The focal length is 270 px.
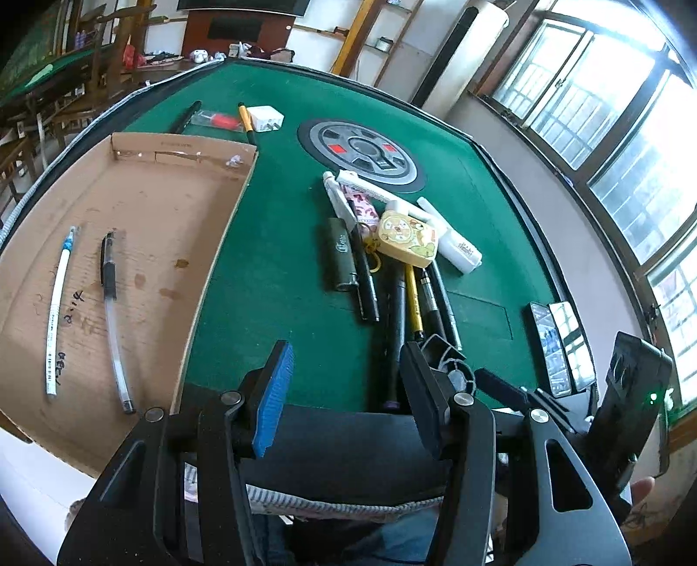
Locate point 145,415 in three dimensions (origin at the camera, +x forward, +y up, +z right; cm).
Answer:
(6.2, -4.2, -6.5)

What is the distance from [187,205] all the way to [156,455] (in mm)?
225

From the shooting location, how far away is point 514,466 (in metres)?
0.056

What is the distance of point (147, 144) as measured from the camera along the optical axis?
0.689ft

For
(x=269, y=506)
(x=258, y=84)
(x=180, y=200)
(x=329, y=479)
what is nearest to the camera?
(x=269, y=506)

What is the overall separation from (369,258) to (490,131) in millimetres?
1860

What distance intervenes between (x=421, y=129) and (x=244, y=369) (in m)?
0.684

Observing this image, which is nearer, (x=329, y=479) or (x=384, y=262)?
(x=329, y=479)

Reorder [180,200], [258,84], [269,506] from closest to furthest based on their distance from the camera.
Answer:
1. [269,506]
2. [180,200]
3. [258,84]

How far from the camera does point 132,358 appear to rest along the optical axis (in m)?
0.128

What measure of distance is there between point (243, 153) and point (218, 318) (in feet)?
0.569

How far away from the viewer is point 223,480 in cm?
4.6

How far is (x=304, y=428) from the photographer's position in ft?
0.513

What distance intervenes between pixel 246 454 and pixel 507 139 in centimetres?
192.1

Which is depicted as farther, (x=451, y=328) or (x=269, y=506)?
(x=451, y=328)

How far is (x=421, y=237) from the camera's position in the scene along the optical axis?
0.834ft

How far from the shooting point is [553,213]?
3.326 ft

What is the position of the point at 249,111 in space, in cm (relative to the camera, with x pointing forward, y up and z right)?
(31.8, 25.6, -14.0)

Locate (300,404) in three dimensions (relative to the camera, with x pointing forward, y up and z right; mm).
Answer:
(167, -80, -30)

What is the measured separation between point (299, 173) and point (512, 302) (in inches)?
12.88

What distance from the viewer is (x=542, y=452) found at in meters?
0.048

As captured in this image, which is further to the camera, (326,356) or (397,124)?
(397,124)

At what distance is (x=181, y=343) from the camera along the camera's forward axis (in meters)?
0.150
